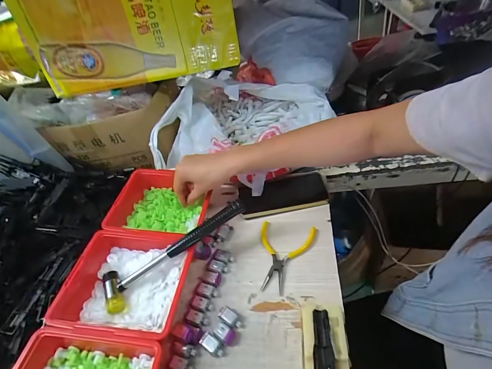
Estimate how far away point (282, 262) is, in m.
0.42
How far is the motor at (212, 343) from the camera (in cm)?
35.7
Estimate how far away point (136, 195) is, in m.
0.48
